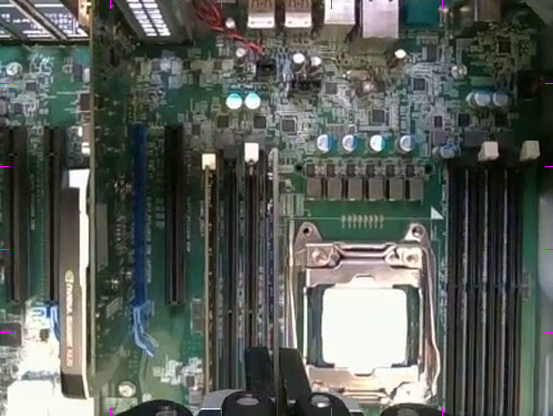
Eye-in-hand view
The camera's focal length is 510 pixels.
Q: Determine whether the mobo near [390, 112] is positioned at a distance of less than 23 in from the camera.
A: Yes
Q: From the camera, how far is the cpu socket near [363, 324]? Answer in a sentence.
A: The cpu socket near [363, 324] sits about 10.2 in away.
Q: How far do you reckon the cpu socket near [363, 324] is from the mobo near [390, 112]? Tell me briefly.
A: About 4.3 in, straight-line.
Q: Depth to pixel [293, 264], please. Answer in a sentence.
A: It's 10.2 in away.
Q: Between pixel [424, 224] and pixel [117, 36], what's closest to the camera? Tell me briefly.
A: Looks like pixel [117, 36].
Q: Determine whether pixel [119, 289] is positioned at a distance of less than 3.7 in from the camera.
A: No
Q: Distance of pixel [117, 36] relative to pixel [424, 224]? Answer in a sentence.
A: The distance is about 6.9 in.
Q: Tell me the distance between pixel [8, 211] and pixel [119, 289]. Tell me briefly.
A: About 3.0 in apart.
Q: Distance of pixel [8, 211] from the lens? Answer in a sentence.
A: It's 9.6 in away.
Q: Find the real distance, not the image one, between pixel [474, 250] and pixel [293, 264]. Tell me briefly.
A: Best guess: 3.6 in.
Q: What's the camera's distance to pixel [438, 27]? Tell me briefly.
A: Roughly 10.4 in.
